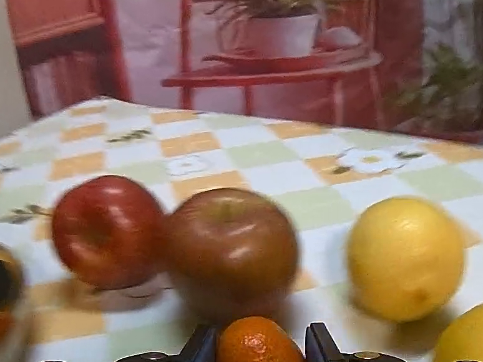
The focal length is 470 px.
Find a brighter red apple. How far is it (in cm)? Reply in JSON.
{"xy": [107, 227], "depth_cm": 22.5}
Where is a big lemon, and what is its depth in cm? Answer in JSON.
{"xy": [405, 247], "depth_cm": 18.7}
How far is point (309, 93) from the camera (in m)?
0.95
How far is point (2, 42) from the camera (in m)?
0.99
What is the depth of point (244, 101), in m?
0.93
